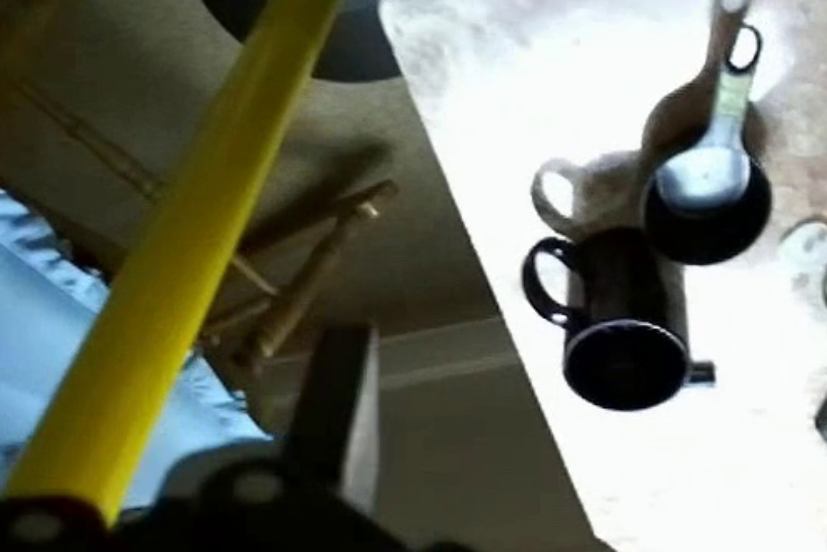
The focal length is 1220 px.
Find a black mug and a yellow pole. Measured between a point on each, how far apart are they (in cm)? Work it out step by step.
Black mug: at (627, 349), depth: about 79.6 cm
Yellow pole: at (79, 462), depth: about 66.7 cm
Gap across the image: about 32.0 cm
Depth gap = 79.6 - 66.7 = 12.9 cm
Total distance = sqrt(gap across the image^2 + depth gap^2) = sqrt(32.0^2 + 12.9^2) = 34.5 cm
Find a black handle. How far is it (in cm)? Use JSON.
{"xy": [552, 245], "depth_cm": 81.0}
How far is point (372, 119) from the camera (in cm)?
145.4
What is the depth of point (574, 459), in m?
0.97
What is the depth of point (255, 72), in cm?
101.4
